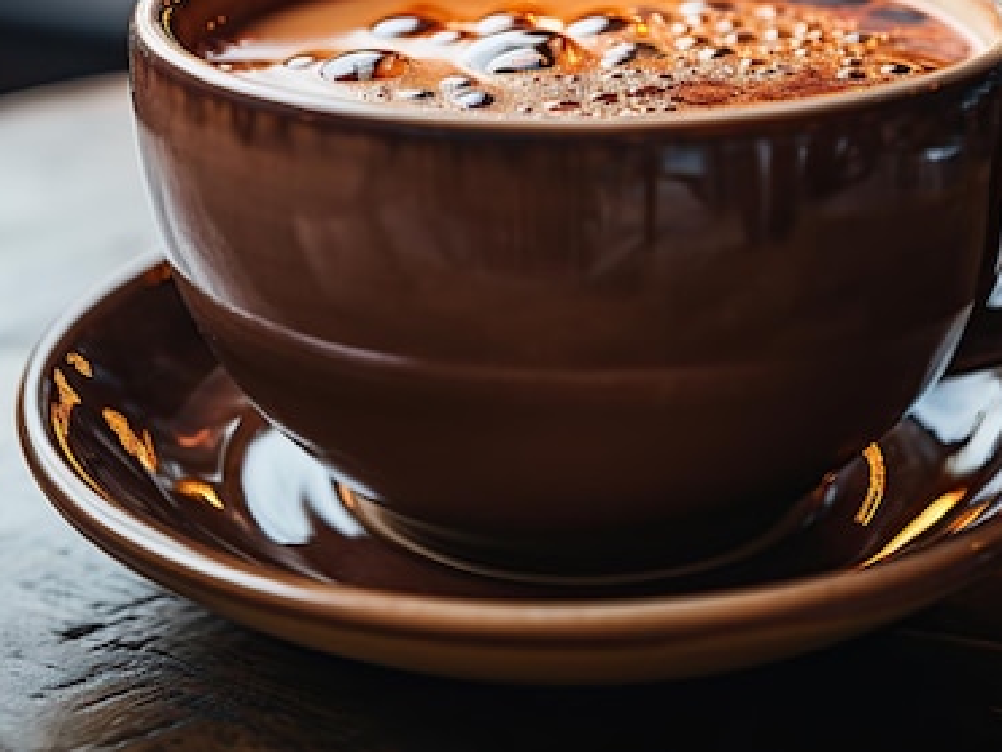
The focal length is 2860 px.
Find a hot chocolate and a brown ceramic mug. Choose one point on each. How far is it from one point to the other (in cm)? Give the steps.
Hot chocolate: at (591, 36), depth: about 35.6 cm
Brown ceramic mug: at (626, 235), depth: about 31.2 cm
Gap in the image plane: about 2.4 cm
Depth gap = 35.6 - 31.2 = 4.4 cm
Total distance = sqrt(gap in the image plane^2 + depth gap^2) = sqrt(2.4^2 + 4.4^2) = 5.0 cm
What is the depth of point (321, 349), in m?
0.326
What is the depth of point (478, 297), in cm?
31.5
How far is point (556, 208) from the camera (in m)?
0.311
